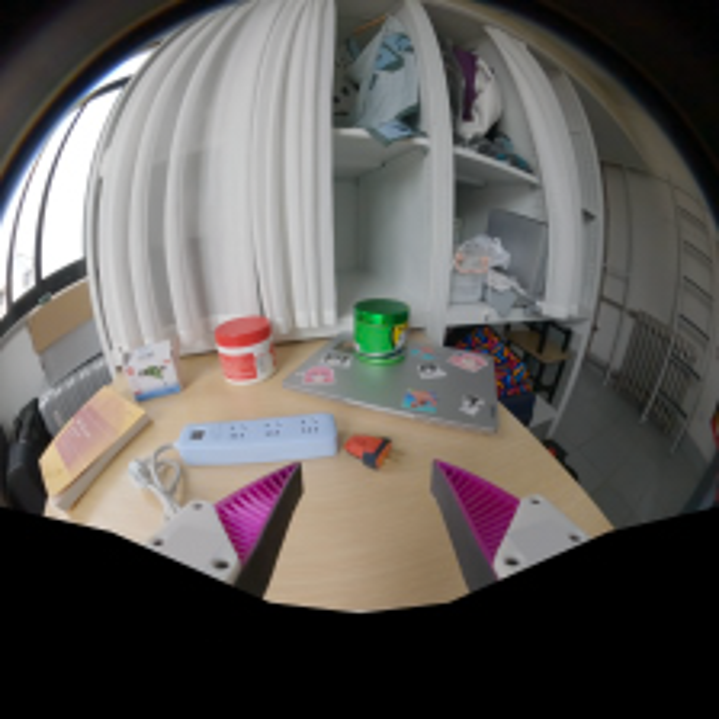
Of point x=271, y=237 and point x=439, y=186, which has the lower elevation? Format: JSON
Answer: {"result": "point x=271, y=237"}
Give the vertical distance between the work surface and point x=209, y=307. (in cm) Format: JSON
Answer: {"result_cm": 10.3}
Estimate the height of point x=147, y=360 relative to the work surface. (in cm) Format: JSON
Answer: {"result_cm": 6.9}
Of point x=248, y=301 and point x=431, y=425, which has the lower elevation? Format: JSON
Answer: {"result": "point x=431, y=425"}
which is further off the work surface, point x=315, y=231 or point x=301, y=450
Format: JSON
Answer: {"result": "point x=315, y=231"}
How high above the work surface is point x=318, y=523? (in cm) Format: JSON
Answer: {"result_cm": 0.0}
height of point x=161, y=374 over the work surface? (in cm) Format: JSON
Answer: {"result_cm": 4.0}
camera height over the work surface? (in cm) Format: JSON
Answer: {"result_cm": 23.4}
